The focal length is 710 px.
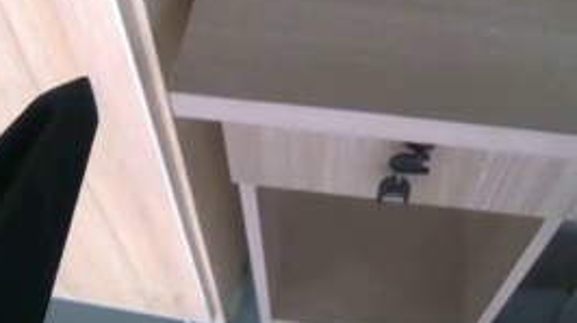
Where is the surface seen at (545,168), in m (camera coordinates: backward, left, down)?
(-0.505, -0.179, 0.005)

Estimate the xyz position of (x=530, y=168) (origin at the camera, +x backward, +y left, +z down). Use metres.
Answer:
(-0.508, -0.169, 0.005)

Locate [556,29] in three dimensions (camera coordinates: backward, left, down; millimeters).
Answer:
(-489, -182, -91)

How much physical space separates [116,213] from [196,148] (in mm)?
129

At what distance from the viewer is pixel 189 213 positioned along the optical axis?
28.53 inches

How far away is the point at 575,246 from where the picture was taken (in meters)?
1.15

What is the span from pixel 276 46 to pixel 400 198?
0.14m

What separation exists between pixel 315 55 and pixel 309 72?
16mm

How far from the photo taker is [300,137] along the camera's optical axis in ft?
1.66

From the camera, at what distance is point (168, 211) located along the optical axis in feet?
2.31

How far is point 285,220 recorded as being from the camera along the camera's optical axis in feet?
3.37

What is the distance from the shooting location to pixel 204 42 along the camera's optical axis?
0.48 m

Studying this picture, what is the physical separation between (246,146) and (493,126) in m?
0.18

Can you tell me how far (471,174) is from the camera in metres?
0.52

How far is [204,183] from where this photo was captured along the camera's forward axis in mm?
729

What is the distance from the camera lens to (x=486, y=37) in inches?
19.07
